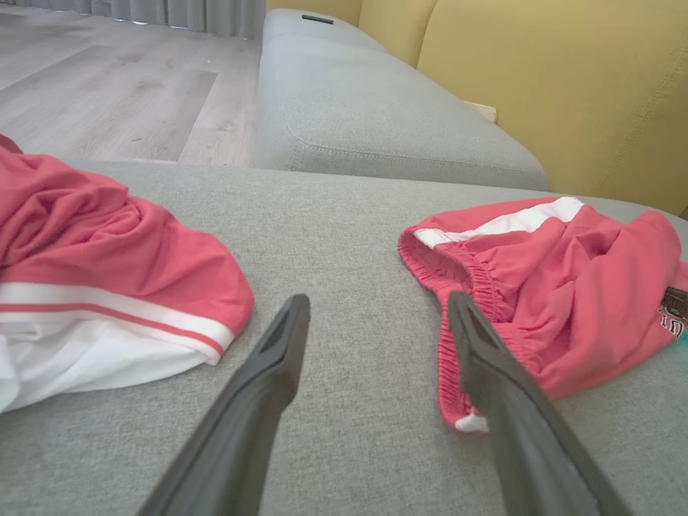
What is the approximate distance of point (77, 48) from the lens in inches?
80.10

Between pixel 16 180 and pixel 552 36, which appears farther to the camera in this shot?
pixel 552 36

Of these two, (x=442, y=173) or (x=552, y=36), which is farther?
(x=552, y=36)

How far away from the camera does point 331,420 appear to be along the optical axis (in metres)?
0.16

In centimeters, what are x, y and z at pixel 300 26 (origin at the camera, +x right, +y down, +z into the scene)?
(-17.7, -96.0, 149.5)

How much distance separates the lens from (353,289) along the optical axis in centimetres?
22.8

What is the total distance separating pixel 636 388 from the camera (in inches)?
7.73

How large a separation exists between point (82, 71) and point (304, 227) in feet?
6.75

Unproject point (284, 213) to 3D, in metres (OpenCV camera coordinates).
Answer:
(-0.048, -0.036, 0.294)

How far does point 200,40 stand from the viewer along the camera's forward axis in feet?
9.01

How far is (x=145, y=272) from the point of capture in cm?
18.1

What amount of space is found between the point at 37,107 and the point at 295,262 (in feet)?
5.24

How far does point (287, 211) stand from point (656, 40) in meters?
0.71

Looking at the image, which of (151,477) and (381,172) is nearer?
(151,477)

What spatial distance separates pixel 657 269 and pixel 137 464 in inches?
14.02

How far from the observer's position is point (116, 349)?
161 mm

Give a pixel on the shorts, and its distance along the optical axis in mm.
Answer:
[562, 286], 208 mm

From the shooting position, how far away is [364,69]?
931 mm
